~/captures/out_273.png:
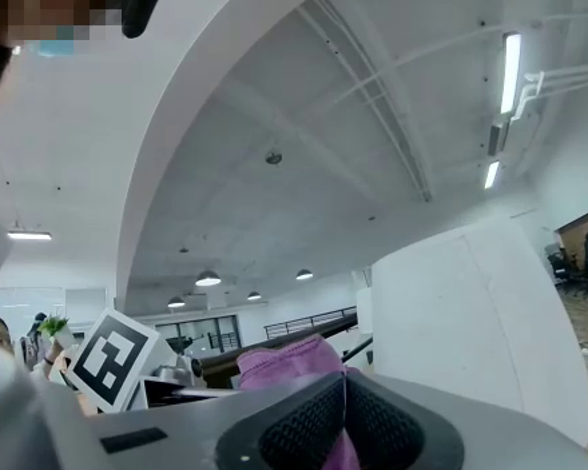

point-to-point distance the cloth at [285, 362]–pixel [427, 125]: 4.00 m
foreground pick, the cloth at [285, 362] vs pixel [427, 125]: the cloth at [285, 362]
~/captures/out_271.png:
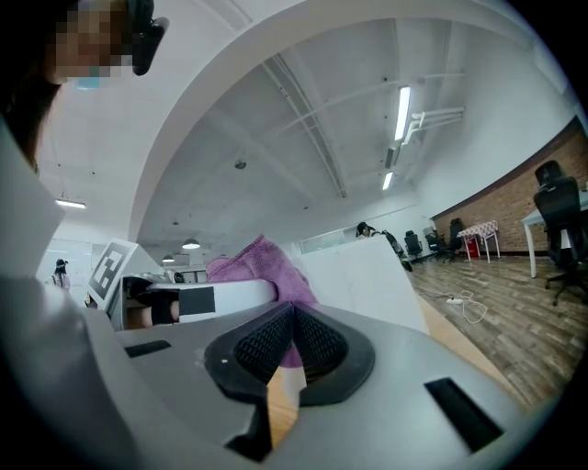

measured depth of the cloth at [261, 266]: 0.14 m
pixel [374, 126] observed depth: 2.38 m
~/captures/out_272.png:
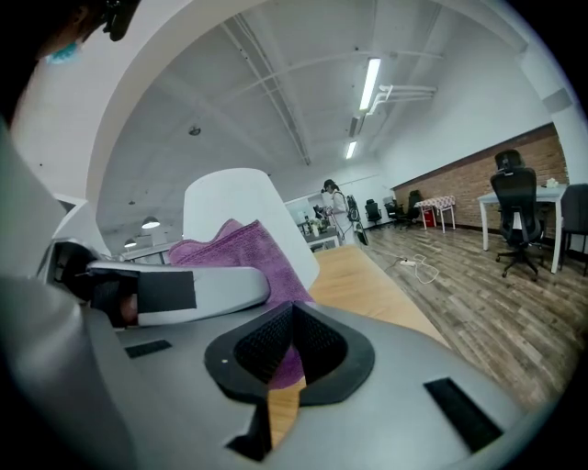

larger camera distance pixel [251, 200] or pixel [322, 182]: pixel [322, 182]
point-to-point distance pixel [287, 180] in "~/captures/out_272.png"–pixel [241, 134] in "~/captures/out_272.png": 3.41 m
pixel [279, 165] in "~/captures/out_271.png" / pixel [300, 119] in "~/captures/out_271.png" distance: 1.76 m
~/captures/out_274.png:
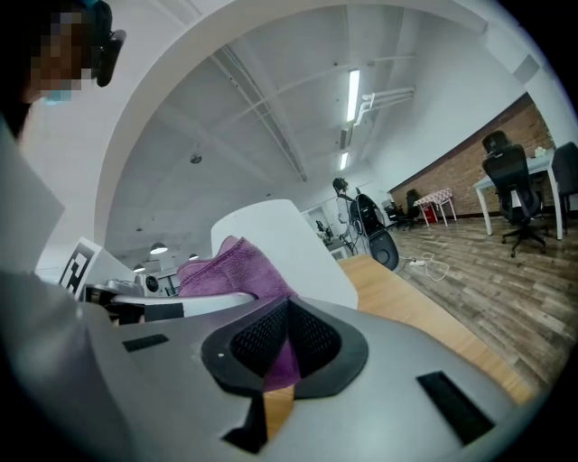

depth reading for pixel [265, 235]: 0.15 m
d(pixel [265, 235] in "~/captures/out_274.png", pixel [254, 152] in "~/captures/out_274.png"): 3.95 m
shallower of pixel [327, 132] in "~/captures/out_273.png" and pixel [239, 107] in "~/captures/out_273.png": pixel [239, 107] in "~/captures/out_273.png"
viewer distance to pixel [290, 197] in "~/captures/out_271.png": 5.16 m
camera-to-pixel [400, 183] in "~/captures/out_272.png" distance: 4.19 m
